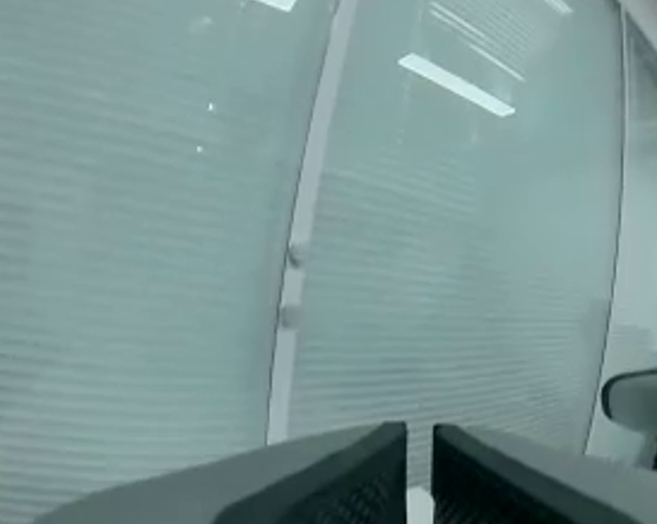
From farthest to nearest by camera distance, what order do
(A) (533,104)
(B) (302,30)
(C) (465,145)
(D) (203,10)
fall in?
(A) (533,104), (C) (465,145), (B) (302,30), (D) (203,10)

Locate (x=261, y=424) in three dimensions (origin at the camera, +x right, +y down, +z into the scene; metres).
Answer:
(-0.118, 0.266, 0.587)

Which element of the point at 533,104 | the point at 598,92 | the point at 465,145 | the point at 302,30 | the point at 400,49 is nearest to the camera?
the point at 302,30

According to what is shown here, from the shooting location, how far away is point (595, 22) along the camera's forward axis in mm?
941

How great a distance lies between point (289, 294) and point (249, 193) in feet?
0.556

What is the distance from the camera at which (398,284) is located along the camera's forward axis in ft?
2.217

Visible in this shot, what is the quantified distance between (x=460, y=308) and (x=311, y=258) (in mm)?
346

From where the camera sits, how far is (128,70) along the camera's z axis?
19.34 inches

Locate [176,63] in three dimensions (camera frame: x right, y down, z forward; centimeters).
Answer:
(-24.2, -29.6, 51.8)

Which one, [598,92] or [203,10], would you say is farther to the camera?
[598,92]

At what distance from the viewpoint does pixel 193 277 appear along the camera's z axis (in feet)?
1.799

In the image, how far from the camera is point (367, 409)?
655mm

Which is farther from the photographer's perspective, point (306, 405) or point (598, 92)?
point (598, 92)

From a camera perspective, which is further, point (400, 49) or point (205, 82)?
point (400, 49)

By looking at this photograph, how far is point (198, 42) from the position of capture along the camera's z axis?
0.525 meters

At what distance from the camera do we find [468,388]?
29.36 inches

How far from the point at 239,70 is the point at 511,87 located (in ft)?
2.131

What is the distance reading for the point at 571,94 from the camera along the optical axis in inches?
34.36

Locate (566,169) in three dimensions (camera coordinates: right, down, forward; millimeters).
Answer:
(663, -270, 863)

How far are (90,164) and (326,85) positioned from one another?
37.7 cm

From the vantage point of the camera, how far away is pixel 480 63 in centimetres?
74.0

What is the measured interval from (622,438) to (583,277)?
0.835 metres

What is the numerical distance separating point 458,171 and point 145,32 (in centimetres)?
62.3
